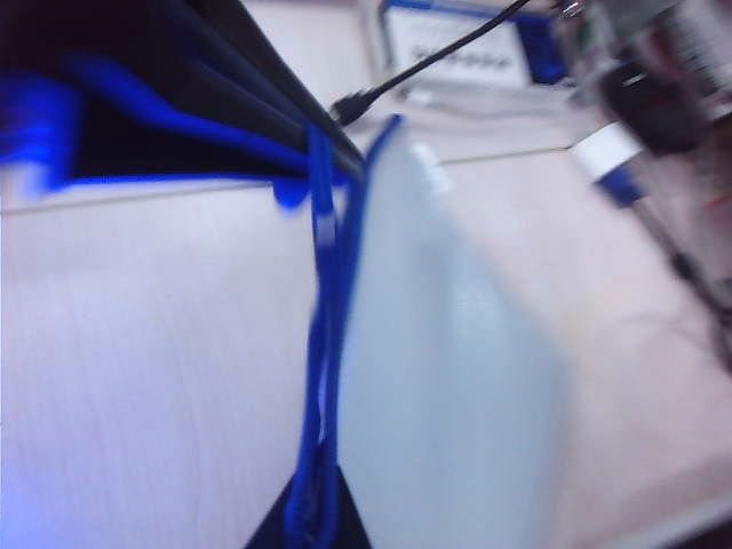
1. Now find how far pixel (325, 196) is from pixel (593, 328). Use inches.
14in
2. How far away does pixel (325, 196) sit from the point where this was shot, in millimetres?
144mm
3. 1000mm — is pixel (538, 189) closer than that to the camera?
yes
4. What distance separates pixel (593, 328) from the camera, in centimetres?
42cm
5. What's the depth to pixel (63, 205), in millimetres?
351mm
